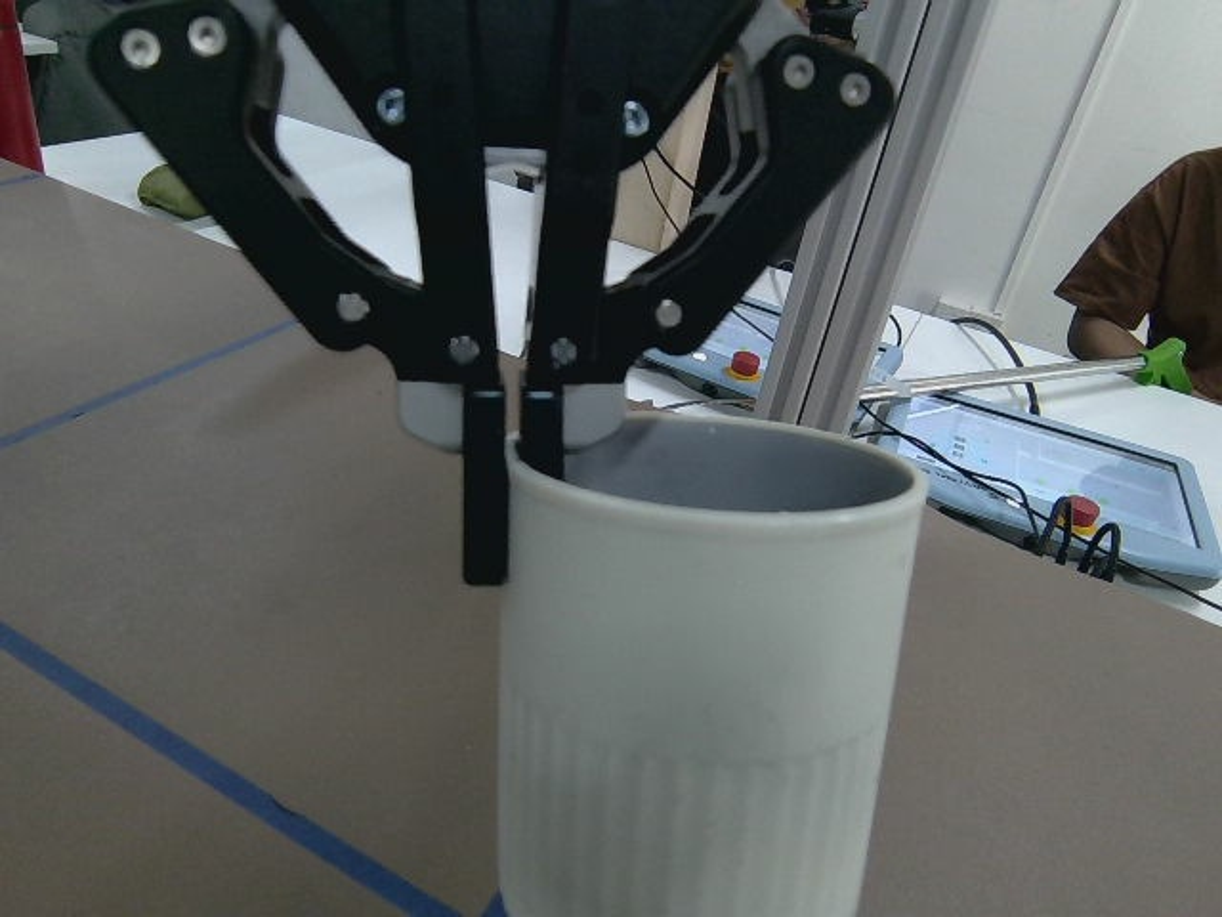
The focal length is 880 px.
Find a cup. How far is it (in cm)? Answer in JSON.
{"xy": [707, 591], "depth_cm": 14.1}
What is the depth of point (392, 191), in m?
1.33
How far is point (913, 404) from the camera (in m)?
0.92
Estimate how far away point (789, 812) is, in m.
0.15
